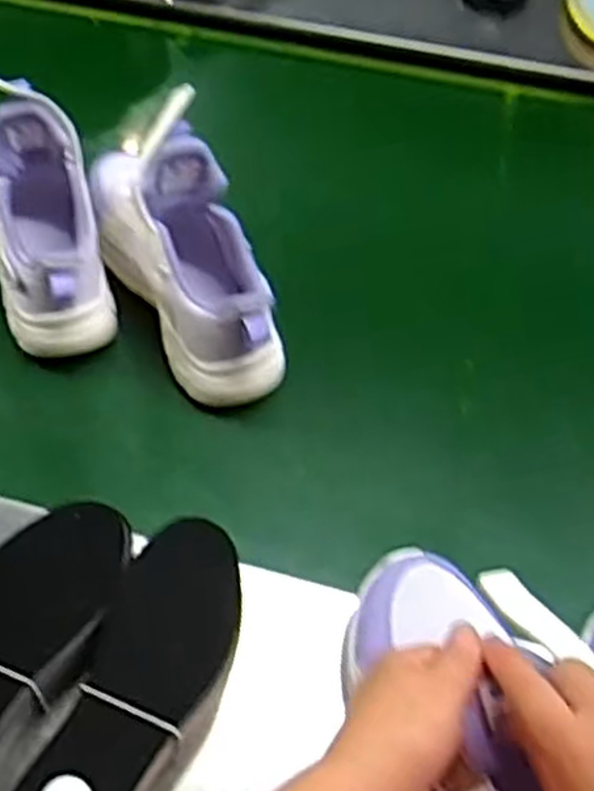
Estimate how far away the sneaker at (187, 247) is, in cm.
66.6
